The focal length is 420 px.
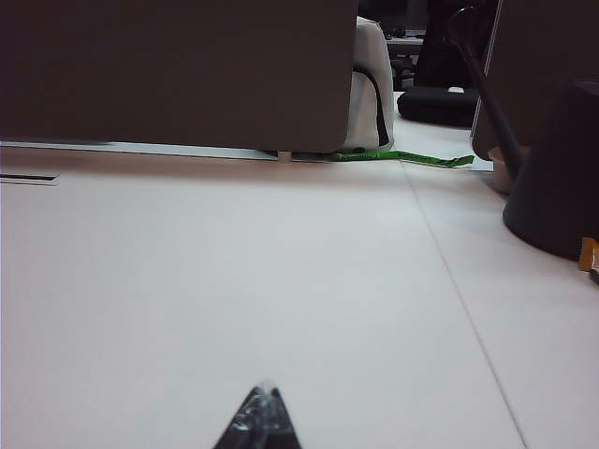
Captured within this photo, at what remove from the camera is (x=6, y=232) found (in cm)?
47.2

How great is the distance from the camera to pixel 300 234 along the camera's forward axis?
0.492m

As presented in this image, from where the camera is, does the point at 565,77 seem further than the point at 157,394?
Yes

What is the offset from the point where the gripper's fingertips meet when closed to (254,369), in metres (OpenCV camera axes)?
(-0.028, 0.069, 0.212)

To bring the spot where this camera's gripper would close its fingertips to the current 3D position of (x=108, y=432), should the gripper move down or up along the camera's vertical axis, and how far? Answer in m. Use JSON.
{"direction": "down", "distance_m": 0.090}

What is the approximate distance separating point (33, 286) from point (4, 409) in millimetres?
142

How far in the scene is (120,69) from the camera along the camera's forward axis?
655 mm

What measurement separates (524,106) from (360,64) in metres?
0.264

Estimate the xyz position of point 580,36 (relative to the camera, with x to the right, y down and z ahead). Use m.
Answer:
(0.388, -0.262, 0.598)

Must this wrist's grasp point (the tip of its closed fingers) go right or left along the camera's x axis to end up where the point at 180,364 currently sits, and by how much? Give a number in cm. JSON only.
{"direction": "left", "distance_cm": 8.2}

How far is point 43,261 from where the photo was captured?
1.386 feet

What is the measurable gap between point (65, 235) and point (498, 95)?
24.58 inches

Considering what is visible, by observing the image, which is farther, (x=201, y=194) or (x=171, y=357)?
(x=201, y=194)

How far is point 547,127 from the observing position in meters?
0.478

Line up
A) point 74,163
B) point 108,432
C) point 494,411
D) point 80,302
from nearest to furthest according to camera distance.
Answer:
point 108,432
point 494,411
point 80,302
point 74,163

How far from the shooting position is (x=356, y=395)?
0.291 meters

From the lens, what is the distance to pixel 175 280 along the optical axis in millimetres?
403

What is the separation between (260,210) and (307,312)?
209 mm

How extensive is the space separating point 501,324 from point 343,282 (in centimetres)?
14.1

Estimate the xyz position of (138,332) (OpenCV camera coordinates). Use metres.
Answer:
(-0.132, 0.086, 0.338)

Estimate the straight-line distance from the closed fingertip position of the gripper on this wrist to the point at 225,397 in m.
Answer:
0.211

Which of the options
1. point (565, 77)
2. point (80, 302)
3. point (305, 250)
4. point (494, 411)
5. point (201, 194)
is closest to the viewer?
point (494, 411)

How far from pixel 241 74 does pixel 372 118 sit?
238 millimetres

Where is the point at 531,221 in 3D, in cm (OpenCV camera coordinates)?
(25.9, -0.2, 49.0)

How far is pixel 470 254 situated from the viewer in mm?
465

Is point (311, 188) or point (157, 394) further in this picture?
point (311, 188)

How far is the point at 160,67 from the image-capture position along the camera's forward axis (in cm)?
65.0
